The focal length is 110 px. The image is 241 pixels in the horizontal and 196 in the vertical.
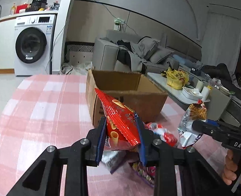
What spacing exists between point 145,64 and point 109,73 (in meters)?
1.67

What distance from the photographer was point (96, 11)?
1.98 metres

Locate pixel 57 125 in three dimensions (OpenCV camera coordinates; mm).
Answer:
(-208, 94, 327)

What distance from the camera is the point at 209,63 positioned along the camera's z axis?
3.52m

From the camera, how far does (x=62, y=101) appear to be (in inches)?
16.96

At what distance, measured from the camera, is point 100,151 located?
3.12 inches

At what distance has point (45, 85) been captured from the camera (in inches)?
19.20

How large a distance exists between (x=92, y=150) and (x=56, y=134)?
29.4cm

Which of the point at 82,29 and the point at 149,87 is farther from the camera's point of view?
the point at 82,29

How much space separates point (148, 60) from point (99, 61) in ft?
3.63

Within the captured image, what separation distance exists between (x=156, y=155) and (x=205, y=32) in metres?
5.67

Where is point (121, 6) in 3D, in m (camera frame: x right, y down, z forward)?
(0.022, -2.183, 2.078)

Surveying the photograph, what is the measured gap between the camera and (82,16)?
1.94m

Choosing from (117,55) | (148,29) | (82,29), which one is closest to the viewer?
(117,55)

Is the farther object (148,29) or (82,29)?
(148,29)

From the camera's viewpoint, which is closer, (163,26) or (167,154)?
(167,154)

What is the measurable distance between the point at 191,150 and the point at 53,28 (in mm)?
2130

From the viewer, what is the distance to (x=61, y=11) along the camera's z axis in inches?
49.88

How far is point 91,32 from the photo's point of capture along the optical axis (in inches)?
87.96

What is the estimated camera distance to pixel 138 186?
0.22m

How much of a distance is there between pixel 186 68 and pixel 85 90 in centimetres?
214.7

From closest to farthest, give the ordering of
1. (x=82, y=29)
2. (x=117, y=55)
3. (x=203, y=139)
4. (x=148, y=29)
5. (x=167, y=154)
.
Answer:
(x=167, y=154) < (x=203, y=139) < (x=117, y=55) < (x=82, y=29) < (x=148, y=29)

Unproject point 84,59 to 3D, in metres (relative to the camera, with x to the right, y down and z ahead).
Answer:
(-0.873, -0.914, 2.528)
